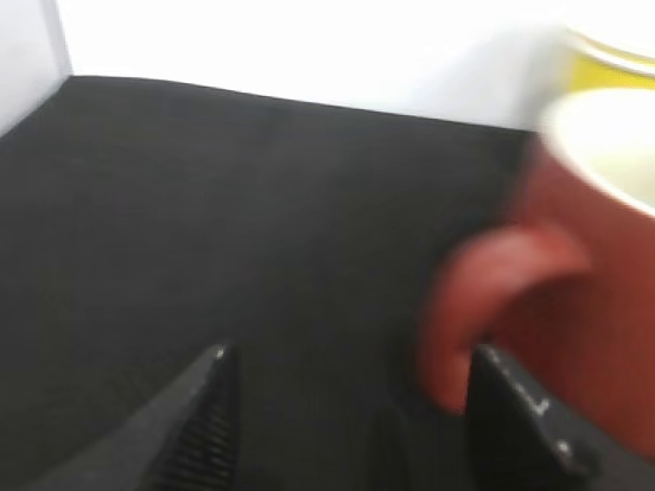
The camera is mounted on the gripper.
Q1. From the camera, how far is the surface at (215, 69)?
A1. 37 centimetres

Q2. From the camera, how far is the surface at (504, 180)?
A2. 29 centimetres

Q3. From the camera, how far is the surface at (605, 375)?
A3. 15 centimetres

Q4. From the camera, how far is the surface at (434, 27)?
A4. 32 centimetres

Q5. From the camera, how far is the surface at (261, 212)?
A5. 26 centimetres

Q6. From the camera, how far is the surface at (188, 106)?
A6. 34 centimetres

